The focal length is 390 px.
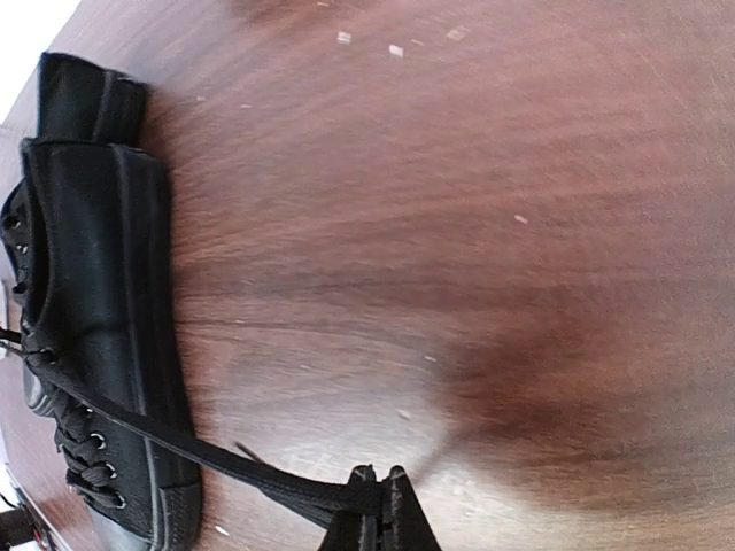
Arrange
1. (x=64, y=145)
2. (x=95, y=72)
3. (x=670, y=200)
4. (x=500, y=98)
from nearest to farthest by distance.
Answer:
(x=670, y=200)
(x=500, y=98)
(x=64, y=145)
(x=95, y=72)

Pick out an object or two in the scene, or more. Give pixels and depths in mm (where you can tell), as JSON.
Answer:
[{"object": "flat black lace", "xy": [219, 457]}, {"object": "shoe", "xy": [97, 287], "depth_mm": 142}]

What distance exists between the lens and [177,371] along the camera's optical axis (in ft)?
0.55

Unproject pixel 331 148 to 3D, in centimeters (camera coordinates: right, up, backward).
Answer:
(-1.5, 4.5, -13.7)

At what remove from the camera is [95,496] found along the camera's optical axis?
0.463 feet

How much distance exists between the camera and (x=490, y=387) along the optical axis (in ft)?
0.36

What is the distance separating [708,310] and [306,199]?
13.9 cm

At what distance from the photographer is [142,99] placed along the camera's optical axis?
195 mm

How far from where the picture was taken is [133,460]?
0.14 m

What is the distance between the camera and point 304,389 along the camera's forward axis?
5.47 inches

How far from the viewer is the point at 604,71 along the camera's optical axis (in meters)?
0.10

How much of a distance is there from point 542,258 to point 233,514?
17.8 centimetres

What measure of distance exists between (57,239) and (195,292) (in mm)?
72

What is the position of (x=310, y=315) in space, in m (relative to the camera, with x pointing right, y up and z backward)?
(-0.023, -0.015, -0.139)

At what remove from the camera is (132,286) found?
0.15 m

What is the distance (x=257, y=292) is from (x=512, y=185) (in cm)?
10.2

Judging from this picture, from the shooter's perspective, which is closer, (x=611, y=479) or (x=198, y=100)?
(x=611, y=479)

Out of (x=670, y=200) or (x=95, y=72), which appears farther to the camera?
(x=95, y=72)
